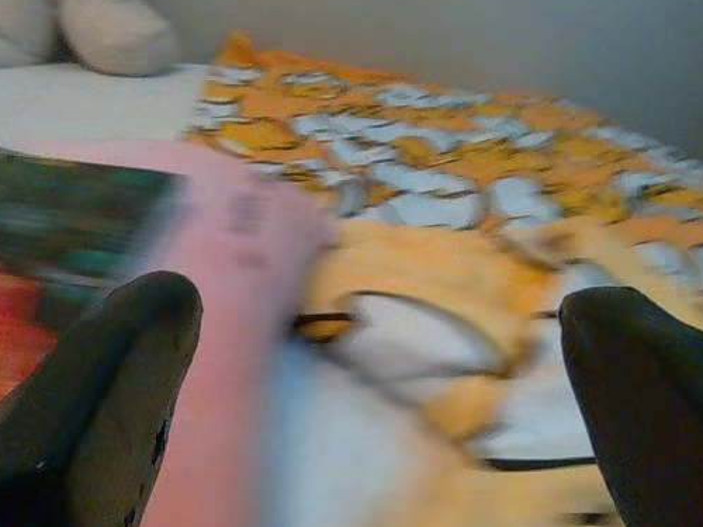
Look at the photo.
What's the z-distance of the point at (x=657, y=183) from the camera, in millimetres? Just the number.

798

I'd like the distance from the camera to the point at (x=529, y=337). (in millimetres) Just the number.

327

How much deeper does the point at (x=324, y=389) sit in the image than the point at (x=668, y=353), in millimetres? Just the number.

278

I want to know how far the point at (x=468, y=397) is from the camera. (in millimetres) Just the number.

313

